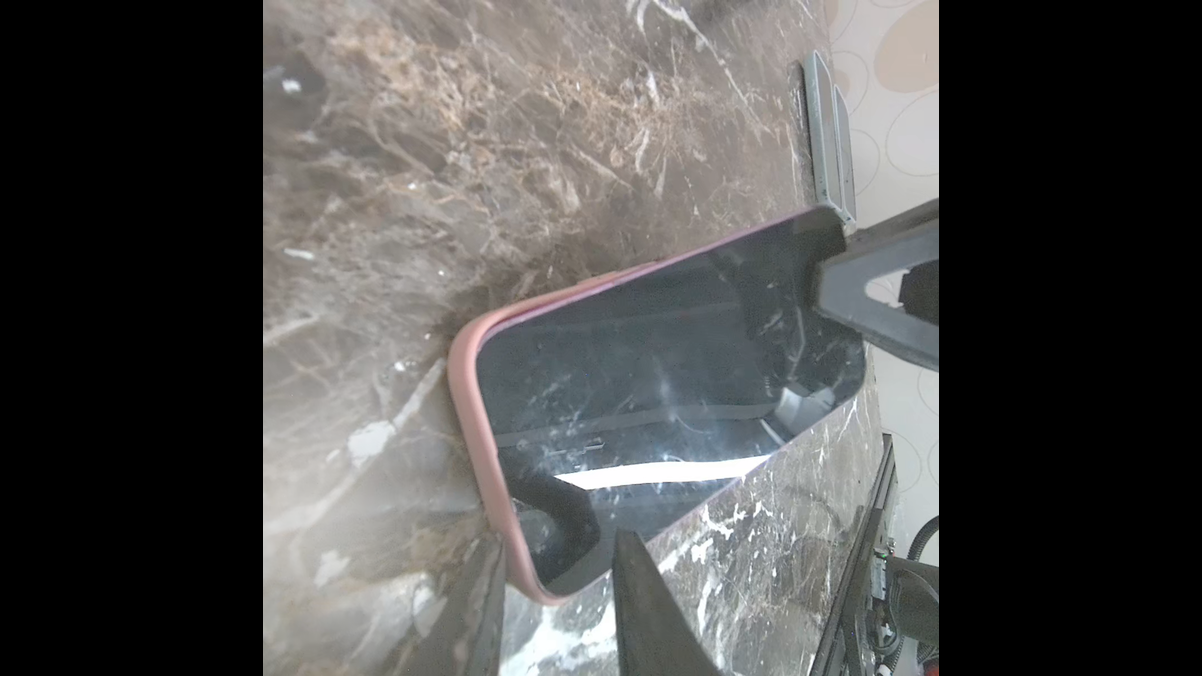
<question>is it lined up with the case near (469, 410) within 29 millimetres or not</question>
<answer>no</answer>
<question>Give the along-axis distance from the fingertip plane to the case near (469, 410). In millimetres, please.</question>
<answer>12 millimetres</answer>
